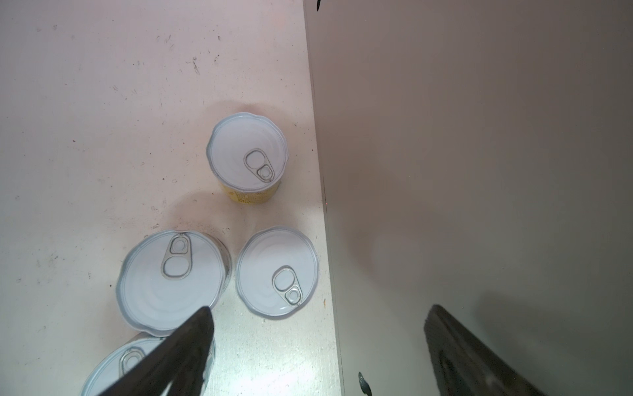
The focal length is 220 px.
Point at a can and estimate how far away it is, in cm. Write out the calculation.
Position in the image: (247, 147)
Opposite edges: (208, 143), (283, 171)
Size in pixels = √((283 - 208)² + (171 - 143)²) = 80 px
True size ≈ 7.2 cm
Depth = focal length × true size / size in pixels = 220 × 7.2 / 80 = 19.8 cm
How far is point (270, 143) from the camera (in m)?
0.218
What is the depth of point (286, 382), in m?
0.233
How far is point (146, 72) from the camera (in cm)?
25.7
